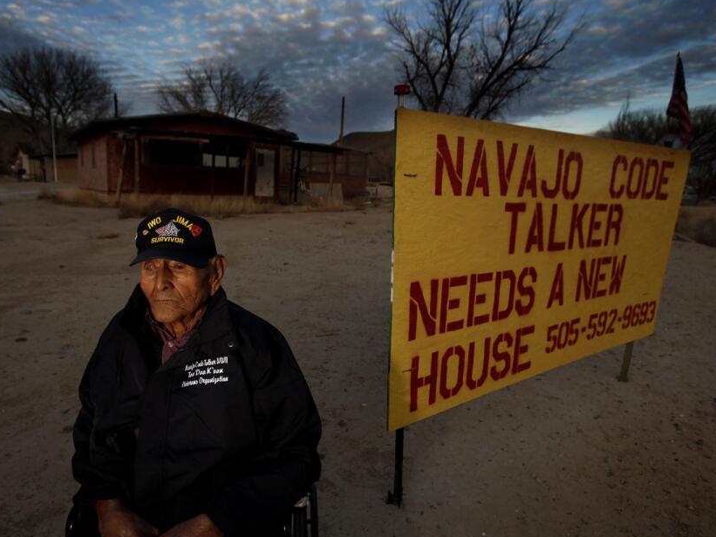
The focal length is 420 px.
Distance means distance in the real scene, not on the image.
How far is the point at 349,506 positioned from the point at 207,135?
678 inches

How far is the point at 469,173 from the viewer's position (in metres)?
2.30

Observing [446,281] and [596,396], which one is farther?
[596,396]

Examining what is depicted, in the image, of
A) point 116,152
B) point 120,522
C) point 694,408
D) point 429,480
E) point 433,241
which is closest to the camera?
point 120,522

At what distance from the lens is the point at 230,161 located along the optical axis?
66.9 feet

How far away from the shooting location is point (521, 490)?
2.66 m

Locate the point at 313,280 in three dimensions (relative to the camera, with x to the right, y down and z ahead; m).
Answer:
(-0.79, 0.21, 7.09)

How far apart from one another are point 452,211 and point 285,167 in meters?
26.5

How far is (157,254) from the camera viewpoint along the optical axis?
152 centimetres

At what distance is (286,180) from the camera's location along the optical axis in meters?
25.2

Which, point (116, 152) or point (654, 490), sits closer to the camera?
point (654, 490)

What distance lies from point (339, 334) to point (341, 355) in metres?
0.56

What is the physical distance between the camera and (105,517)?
131 centimetres

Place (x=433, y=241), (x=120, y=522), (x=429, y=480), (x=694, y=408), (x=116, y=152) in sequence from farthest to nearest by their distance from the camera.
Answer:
1. (x=116, y=152)
2. (x=694, y=408)
3. (x=429, y=480)
4. (x=433, y=241)
5. (x=120, y=522)

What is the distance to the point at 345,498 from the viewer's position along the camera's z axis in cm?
243

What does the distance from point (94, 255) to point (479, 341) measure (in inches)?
328

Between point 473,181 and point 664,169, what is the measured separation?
230 cm

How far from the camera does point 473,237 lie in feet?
7.85

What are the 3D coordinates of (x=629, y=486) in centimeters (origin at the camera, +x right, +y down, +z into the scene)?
(169, 139, 278)

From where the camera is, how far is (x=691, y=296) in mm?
7713

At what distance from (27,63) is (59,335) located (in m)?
52.6

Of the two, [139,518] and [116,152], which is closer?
[139,518]

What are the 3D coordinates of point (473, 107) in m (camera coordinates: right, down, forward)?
(6.94, -9.85, 26.93)
